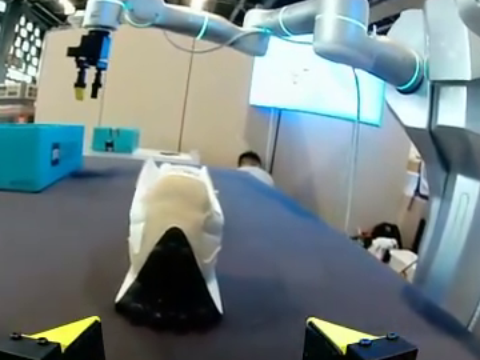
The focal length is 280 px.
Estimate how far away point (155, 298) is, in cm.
21.0
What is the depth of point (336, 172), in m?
2.413
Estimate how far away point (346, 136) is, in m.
2.306
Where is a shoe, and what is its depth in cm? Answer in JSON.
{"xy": [170, 239], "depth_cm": 19.8}
